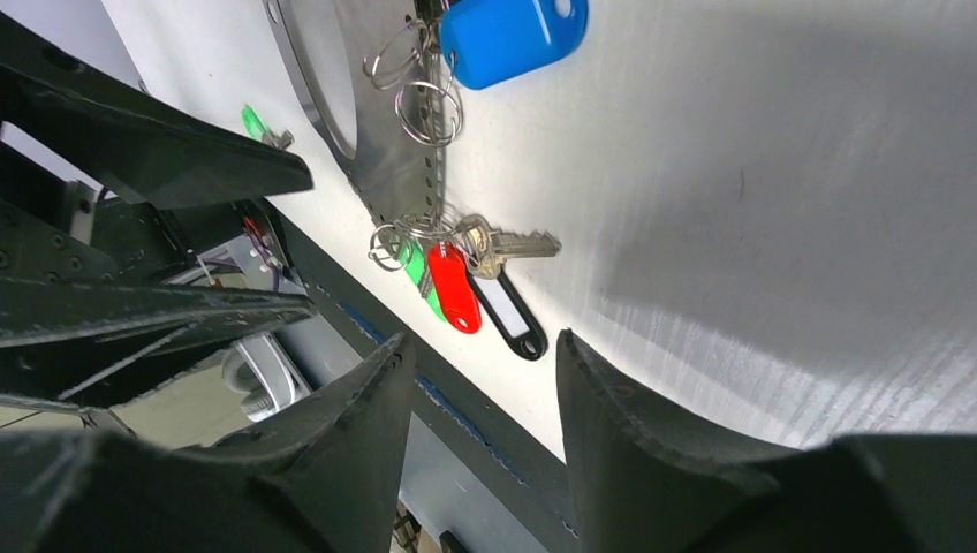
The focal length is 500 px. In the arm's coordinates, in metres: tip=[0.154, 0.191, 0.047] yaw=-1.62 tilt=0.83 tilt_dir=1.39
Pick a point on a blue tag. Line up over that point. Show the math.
Blue tag: pixel (507, 37)
Going straight down, the gripper lands at: (561, 285)
Offset right in the image: about -0.022 m
Offset up in the image: about 0.075 m
Image right, in the arm's axes = (cos(yaw), sin(yaw)) = (cos(-1.62), sin(-1.62)) = (-0.049, -0.999)
Image up, in the arm's axes = (-sin(yaw), cos(yaw)) = (0.999, -0.049)
Move = offset right * image right + offset up * image up = -0.022 * (-0.049, -0.999) + 0.075 * (0.999, -0.049) = (0.076, 0.018) m
Goal = tip + move = (0.154, 0.191) + (0.076, 0.018) = (0.230, 0.209) m
Length of the move = sqrt(0.076^2 + 0.018^2) = 0.078 m
Lined up to begin with (within 0.02 m)? 0.078 >= 0.02, so no
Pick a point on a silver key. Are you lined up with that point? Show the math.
Silver key: pixel (497, 247)
Going straight down, the gripper lands at: (561, 285)
Offset right in the image: about -0.028 m
Offset up in the image: about 0.001 m
Image right, in the arm's axes = (cos(yaw), sin(yaw)) = (cos(-1.62), sin(-1.62)) = (-0.049, -0.999)
Image up, in the arm's axes = (-sin(yaw), cos(yaw)) = (0.999, -0.049)
Move = offset right * image right + offset up * image up = -0.028 * (-0.049, -0.999) + 0.001 * (0.999, -0.049) = (0.002, 0.028) m
Goal = tip + move = (0.154, 0.191) + (0.002, 0.028) = (0.156, 0.219) m
Length of the move = sqrt(0.002^2 + 0.028^2) = 0.028 m
Lined up (within 0.02 m)? 0.028 >= 0.02, so no
